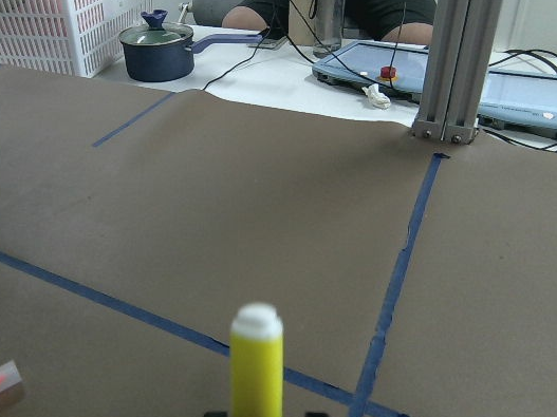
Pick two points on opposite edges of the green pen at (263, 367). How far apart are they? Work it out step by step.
True span: about 1.5 cm
Edges: (230, 367), (282, 367)
Span in pixels = 282 - 230 = 52 px
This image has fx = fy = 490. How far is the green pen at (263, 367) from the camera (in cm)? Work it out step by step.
Depth = focal length * true span / span in pixels = 490 * 1.5 / 52 = 14.1 cm
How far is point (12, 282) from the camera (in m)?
0.432
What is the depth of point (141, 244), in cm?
46.8
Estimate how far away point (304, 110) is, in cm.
94.2
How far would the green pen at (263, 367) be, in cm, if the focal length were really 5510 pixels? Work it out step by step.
Depth = focal length * true span / span in pixels = 5510 * 1.5 / 52 = 158.9 cm
